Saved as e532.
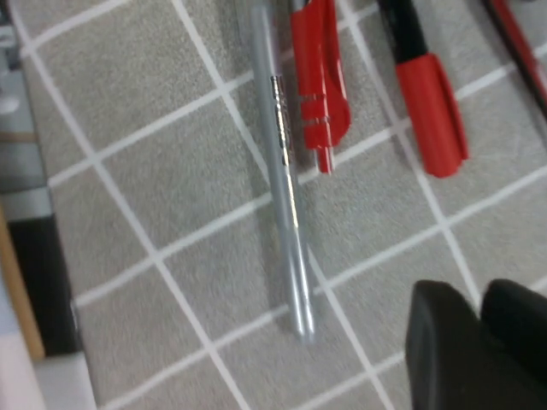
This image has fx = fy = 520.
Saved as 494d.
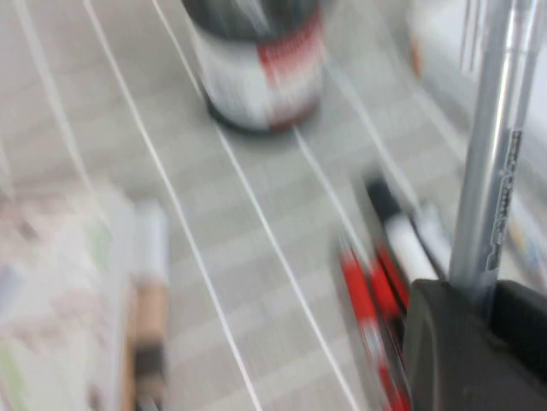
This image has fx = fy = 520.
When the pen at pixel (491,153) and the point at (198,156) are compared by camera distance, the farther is the point at (198,156).
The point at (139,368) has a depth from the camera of 29.4 cm.
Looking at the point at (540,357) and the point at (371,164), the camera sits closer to the point at (540,357).
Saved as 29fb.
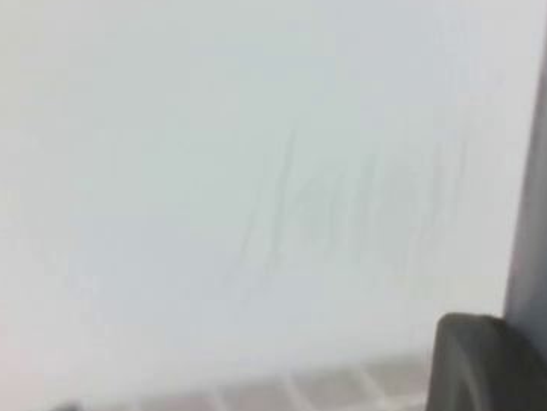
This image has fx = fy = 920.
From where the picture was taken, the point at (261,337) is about 54.5 cm away.
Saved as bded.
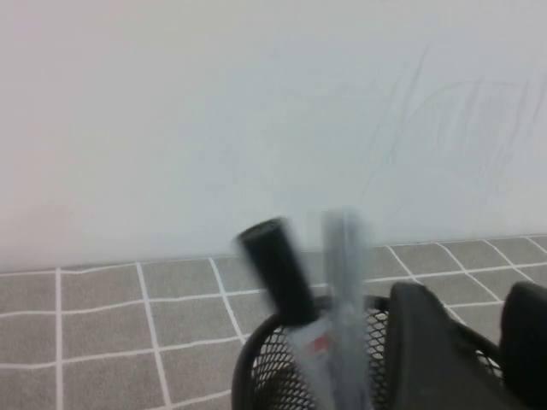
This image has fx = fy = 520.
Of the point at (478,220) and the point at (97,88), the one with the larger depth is the point at (478,220).
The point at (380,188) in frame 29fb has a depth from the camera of 54.3 cm.
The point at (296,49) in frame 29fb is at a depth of 48.1 cm.
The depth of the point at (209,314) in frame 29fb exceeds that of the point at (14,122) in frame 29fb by 9.5 cm.
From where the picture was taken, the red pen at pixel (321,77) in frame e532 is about 16.5 cm away.
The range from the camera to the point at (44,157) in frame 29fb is 44.0 cm.
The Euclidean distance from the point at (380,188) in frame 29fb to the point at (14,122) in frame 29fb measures 22.0 cm.
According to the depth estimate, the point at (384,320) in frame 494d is 30.7 cm from the camera.
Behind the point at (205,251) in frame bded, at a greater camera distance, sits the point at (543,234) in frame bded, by 11.6 cm.
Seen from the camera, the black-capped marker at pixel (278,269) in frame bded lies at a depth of 15.8 cm.
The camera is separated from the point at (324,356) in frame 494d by 30.3 cm.
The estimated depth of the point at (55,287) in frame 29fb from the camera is 46.9 cm.
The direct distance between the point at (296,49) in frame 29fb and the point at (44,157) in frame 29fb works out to 14.2 cm.
